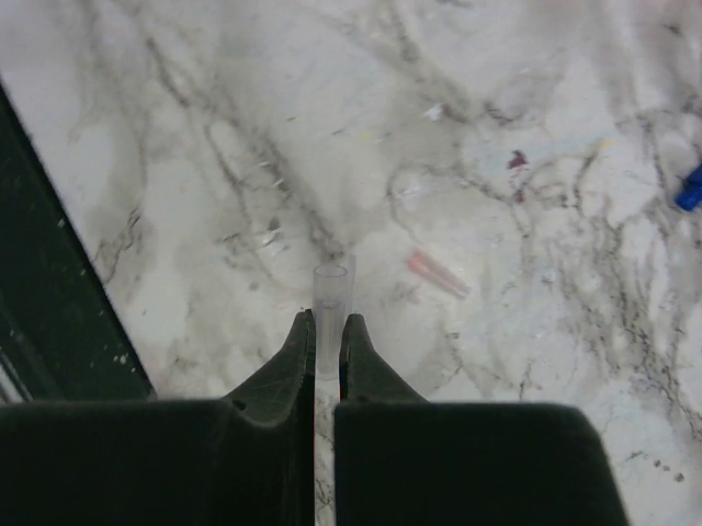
**Question:** The point at (467, 139) vs the point at (626, 370): is the first one farther from the camera? (yes/no)
**Answer:** no

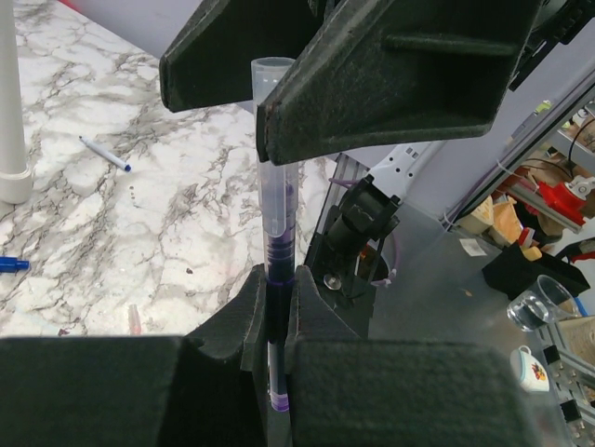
**Question:** The point at (463, 220) vs the point at (19, 310): is the first one farther from the camera? (yes/no)
**Answer:** yes

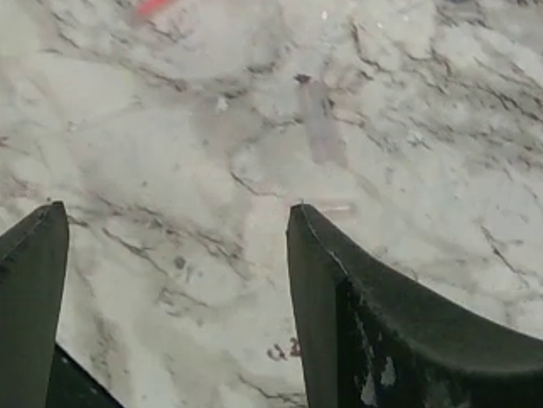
**Question:** The point at (86, 280) vs the point at (403, 22): is the first one farther from the camera? (yes/no)
**Answer:** yes

